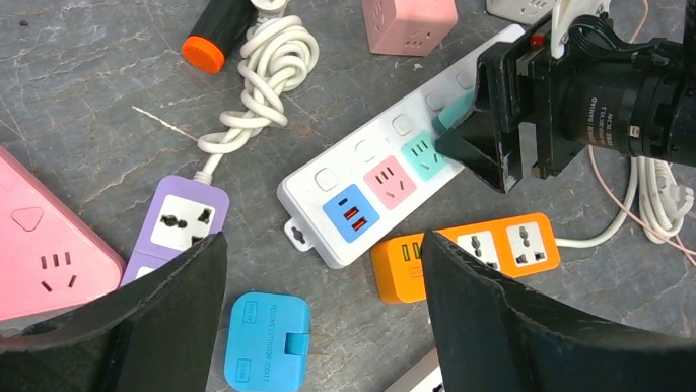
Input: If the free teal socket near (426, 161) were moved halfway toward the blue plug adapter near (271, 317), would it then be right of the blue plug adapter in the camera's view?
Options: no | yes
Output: yes
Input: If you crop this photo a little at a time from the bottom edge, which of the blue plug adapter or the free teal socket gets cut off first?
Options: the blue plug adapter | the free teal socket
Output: the blue plug adapter
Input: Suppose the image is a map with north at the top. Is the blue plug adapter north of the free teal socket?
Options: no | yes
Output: no
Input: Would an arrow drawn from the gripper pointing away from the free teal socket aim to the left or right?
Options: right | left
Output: left
